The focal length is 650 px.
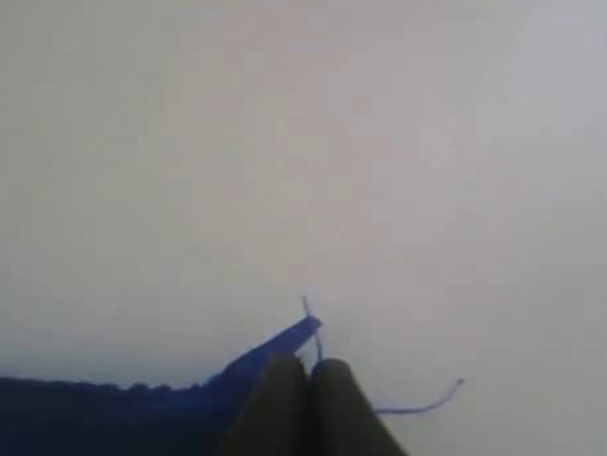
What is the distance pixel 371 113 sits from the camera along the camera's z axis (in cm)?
16.1

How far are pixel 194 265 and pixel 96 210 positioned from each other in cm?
2.5

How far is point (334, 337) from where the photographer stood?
14.2cm

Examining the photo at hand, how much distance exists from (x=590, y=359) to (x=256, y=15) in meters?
0.114

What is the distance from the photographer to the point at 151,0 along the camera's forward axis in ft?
0.535

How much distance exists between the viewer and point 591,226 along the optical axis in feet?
0.518

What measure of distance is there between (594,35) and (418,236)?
78 millimetres

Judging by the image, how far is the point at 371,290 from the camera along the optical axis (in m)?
0.146

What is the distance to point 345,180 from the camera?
0.154 meters

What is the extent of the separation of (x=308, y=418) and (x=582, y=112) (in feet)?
0.376

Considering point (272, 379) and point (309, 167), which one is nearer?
point (272, 379)

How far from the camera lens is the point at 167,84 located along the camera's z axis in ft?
0.513

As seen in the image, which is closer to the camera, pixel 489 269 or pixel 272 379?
pixel 272 379

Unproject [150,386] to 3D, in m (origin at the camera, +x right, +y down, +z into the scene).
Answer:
(-0.031, 0.033, 0.134)

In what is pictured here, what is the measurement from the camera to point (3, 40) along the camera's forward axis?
0.155m

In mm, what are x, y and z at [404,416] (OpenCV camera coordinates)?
(22, 40, 138)

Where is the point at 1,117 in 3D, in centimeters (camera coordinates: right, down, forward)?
(-6.8, -2.5, 14.9)

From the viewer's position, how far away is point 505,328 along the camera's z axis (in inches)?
5.80

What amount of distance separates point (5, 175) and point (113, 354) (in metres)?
0.047

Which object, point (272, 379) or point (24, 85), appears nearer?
point (272, 379)
